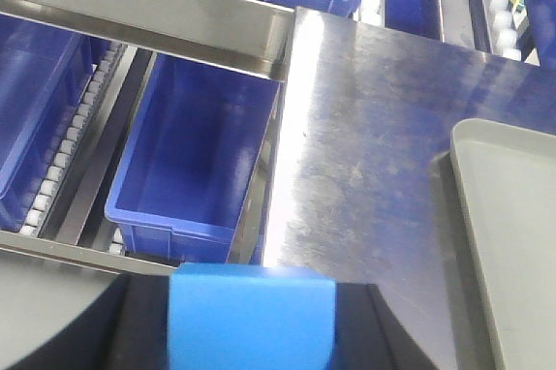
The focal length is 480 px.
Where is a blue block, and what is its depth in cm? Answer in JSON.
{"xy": [251, 328], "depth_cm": 9.7}
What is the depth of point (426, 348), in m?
0.273
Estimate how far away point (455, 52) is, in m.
0.477
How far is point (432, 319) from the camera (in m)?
0.285
